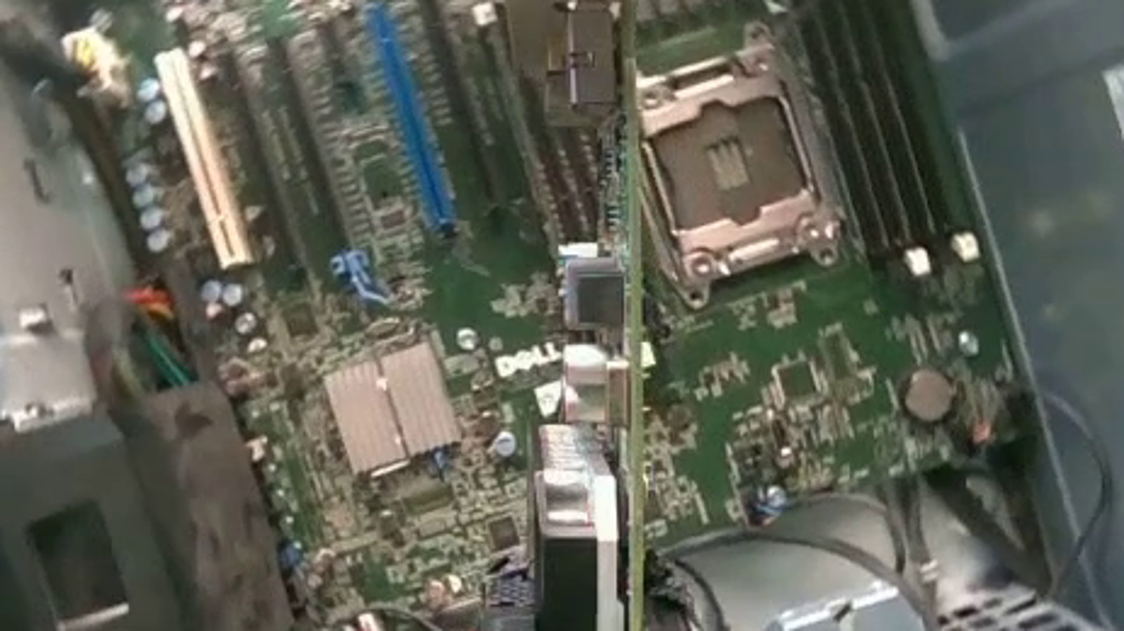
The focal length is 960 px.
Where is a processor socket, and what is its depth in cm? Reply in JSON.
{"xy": [746, 200], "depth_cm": 38.4}
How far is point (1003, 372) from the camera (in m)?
0.39
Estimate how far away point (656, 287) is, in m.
0.39
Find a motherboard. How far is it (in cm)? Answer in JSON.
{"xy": [379, 207], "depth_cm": 38.2}
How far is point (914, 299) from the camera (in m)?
0.39
